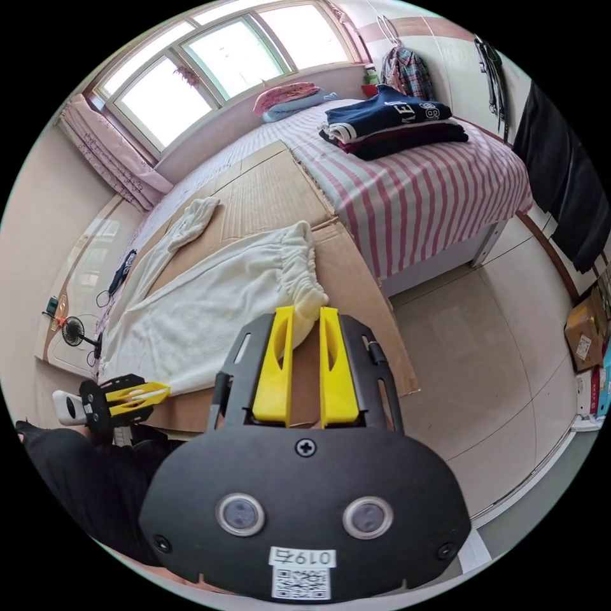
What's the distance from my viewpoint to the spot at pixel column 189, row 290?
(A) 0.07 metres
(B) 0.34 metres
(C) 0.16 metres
(B) 0.34 metres
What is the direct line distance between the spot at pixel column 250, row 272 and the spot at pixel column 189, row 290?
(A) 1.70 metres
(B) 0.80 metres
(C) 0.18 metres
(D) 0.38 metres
(C) 0.18 metres
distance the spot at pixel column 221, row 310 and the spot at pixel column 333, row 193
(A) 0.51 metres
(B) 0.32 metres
(B) 0.32 metres
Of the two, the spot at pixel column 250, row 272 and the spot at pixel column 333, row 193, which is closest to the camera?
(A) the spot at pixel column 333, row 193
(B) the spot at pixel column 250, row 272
(B) the spot at pixel column 250, row 272
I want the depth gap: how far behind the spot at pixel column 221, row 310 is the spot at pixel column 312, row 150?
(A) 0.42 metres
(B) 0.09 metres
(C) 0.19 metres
(C) 0.19 metres
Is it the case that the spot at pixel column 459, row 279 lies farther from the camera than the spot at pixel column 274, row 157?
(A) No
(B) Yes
(B) Yes
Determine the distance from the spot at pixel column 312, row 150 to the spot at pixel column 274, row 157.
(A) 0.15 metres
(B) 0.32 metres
(A) 0.15 metres
